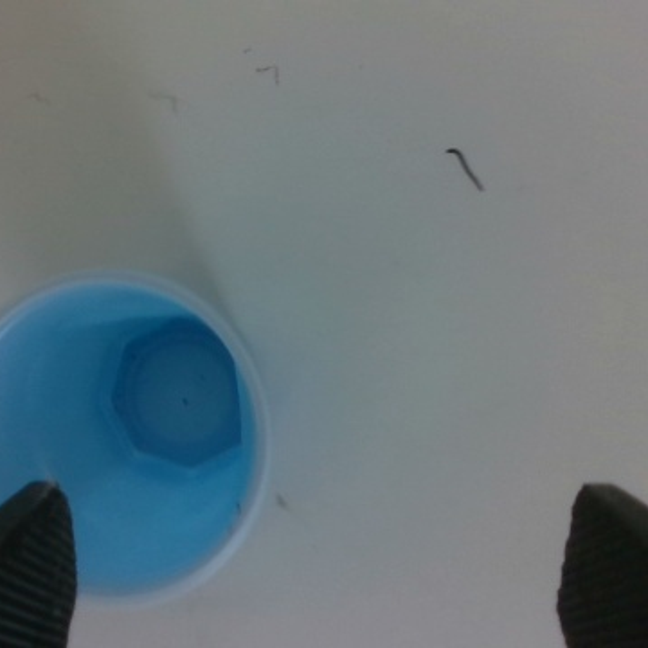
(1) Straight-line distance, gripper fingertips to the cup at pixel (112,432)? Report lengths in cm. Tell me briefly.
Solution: 13.8cm away.
